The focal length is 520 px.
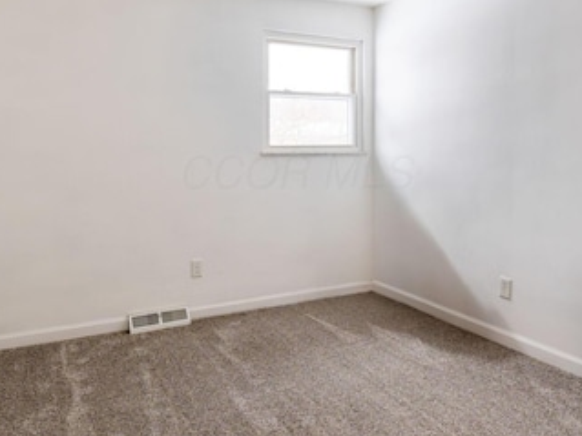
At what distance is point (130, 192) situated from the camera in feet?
11.4

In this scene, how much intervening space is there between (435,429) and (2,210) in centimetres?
266

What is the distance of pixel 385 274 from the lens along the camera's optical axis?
4.25 m

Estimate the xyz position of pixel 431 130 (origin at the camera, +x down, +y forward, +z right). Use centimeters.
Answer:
(-63, 364, 100)

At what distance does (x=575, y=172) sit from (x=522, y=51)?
0.76m

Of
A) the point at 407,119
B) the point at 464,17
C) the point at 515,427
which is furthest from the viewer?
the point at 407,119

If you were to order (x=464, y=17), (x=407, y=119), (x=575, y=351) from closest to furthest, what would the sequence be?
(x=575, y=351) < (x=464, y=17) < (x=407, y=119)

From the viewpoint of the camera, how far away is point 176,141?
356 cm

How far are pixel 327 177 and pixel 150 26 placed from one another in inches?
68.2

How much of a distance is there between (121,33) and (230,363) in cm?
218

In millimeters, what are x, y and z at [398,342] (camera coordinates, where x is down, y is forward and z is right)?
(745, 3255, 661)

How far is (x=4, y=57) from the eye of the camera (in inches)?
120

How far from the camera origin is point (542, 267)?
2.91m

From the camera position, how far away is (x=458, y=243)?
349 cm

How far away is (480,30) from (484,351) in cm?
195

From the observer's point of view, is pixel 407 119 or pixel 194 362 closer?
pixel 194 362

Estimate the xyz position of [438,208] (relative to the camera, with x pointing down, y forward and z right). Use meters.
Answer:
(-0.08, 3.64, 1.04)

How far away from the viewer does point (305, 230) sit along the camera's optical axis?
4084 mm

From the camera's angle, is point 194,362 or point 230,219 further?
point 230,219

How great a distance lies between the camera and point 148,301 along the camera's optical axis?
3.58 meters

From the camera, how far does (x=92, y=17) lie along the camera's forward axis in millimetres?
3218

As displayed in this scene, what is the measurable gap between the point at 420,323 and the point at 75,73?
9.13ft

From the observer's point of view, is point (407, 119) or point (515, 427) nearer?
point (515, 427)
